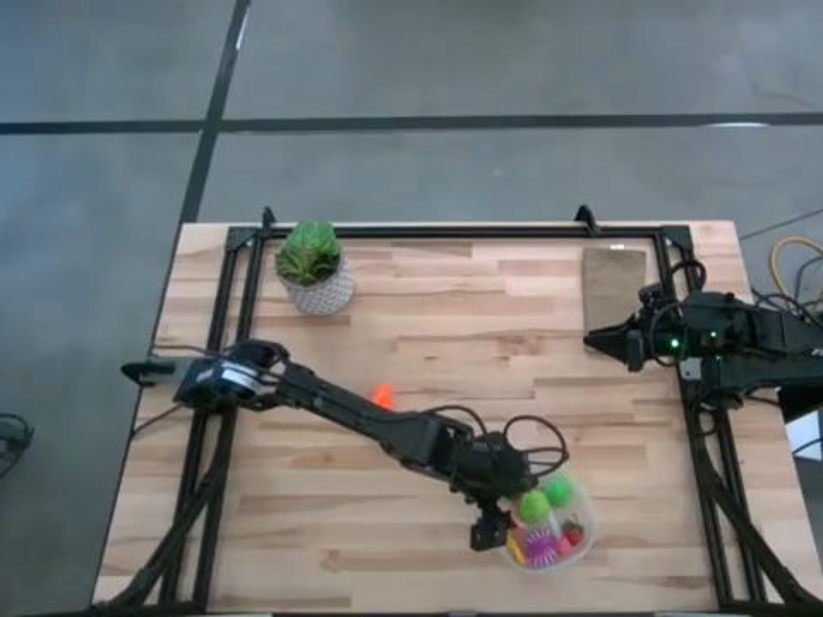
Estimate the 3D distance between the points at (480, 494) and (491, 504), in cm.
3.7
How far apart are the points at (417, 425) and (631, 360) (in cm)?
31.3
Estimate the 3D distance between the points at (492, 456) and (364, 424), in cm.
17.0
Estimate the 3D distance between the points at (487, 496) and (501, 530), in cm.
5.4
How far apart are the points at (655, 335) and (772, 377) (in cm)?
23.6
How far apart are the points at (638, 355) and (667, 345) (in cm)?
7.2
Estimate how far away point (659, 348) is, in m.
0.811
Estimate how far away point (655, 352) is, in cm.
81.8
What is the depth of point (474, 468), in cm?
70.9
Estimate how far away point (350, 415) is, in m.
0.697
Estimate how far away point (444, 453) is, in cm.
72.9
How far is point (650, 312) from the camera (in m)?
0.792
